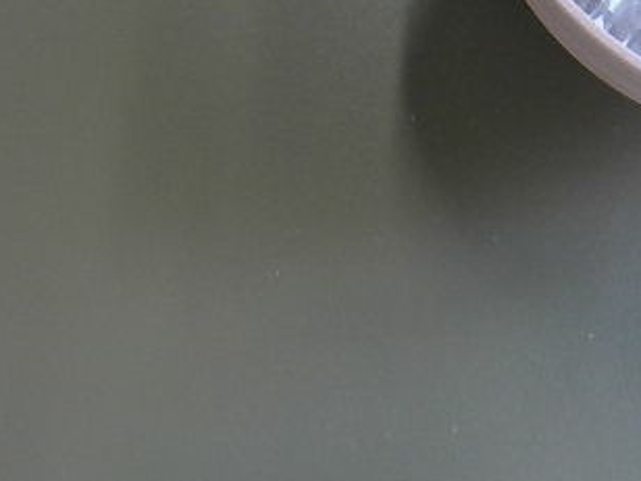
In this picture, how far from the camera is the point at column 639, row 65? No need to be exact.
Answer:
The camera is 239 mm from the point at column 639, row 65.
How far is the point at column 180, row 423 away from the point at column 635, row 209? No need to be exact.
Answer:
roughly 170 mm
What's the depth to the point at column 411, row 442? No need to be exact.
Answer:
I'd say 326 mm.
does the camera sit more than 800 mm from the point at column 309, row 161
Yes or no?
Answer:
no
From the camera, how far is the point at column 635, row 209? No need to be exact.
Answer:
Close to 331 mm.
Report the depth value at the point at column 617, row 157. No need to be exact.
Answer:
Around 333 mm.
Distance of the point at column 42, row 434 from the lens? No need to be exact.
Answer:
I'd say 333 mm.
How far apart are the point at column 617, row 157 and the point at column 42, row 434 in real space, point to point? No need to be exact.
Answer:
I get 219 mm.
